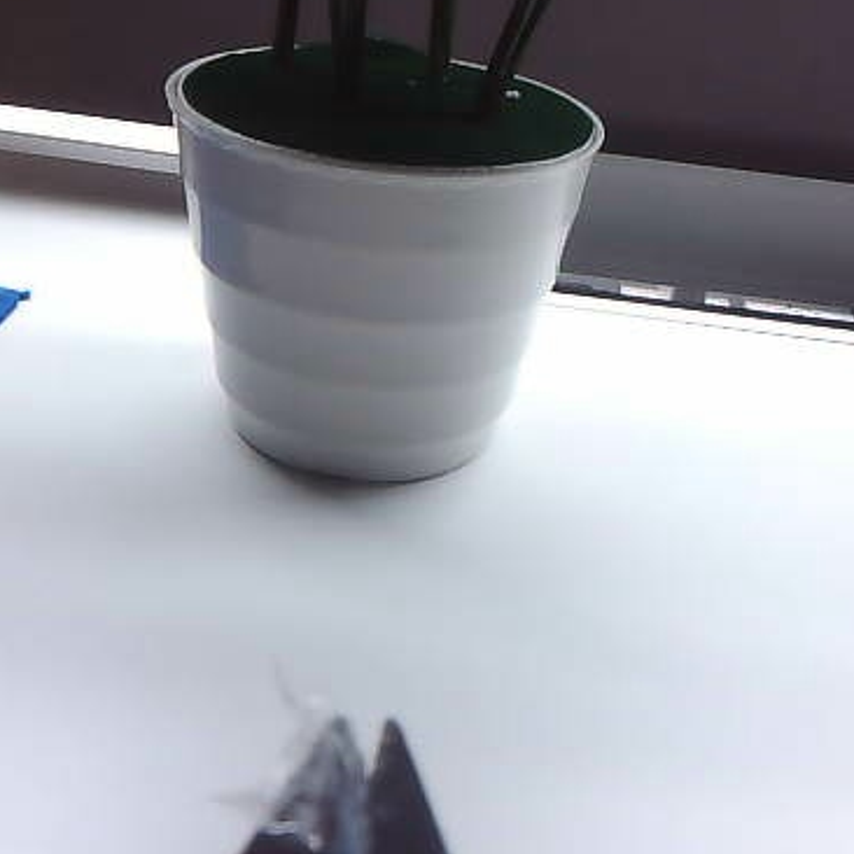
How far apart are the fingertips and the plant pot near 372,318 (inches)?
I estimate 10.4 in.
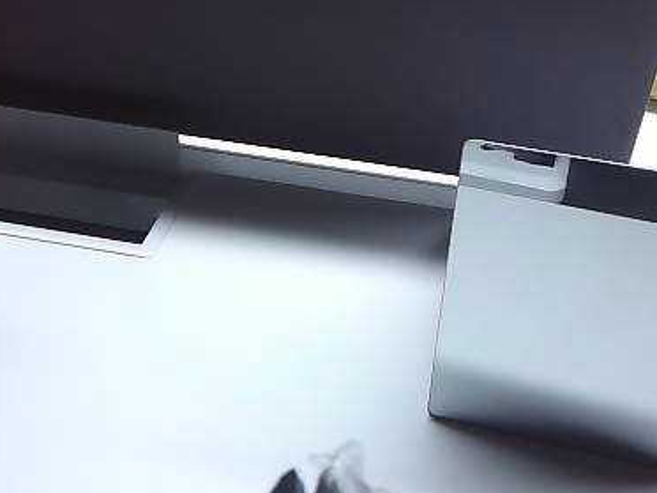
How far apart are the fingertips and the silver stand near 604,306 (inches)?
I estimate 17.4 in.
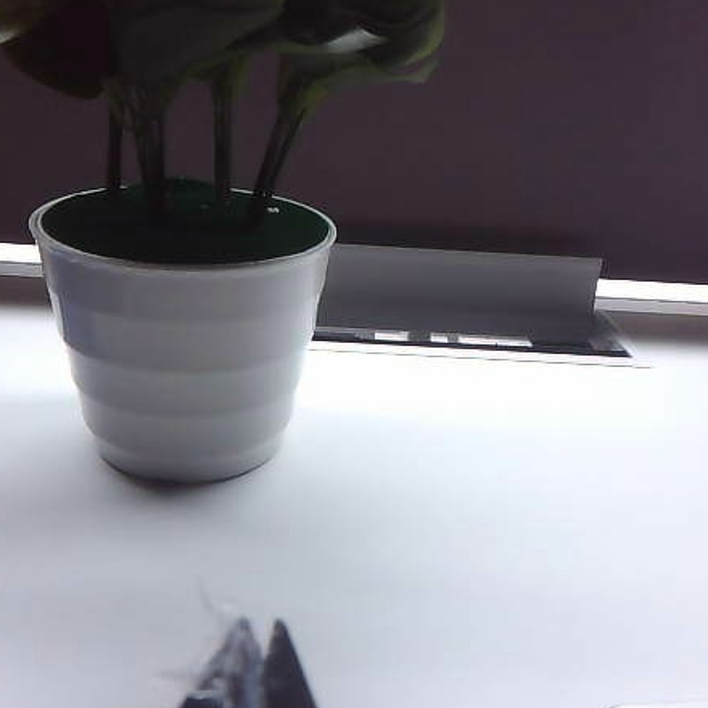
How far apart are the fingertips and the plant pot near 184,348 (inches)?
I estimate 10.4 in.
